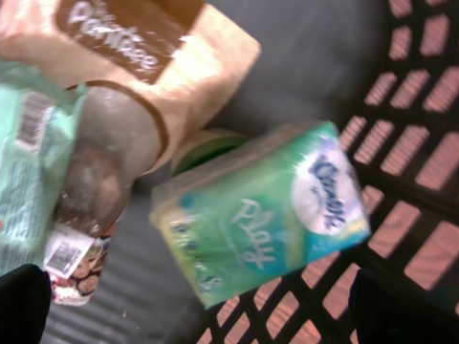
Suppose the lens faces north horizontally: is the barcode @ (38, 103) more to the east or west of the image centre?
Answer: west
If this image were projected onto a see-through screen, is the barcode on the left or right for viewers behind the screen?
Answer: right
